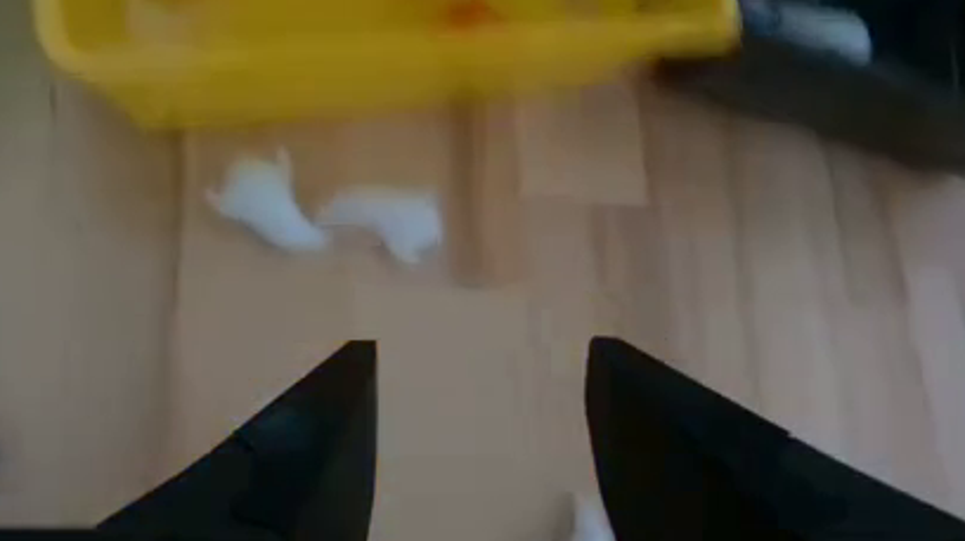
**Under 0.2 m from my fingertips to the yellow tray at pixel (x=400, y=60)?
a. No
b. Yes**
b.

